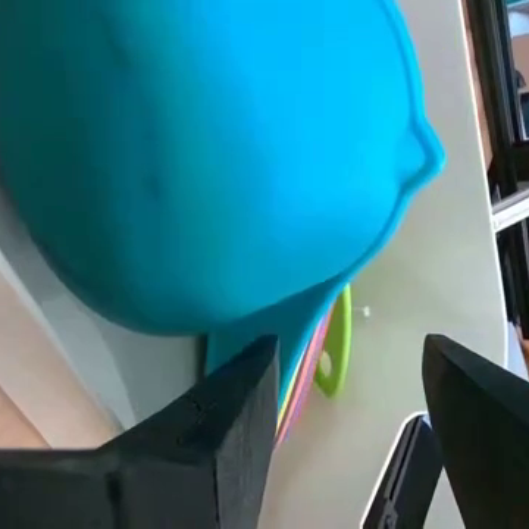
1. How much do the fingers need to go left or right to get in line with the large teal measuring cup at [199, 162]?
2.7 cm left
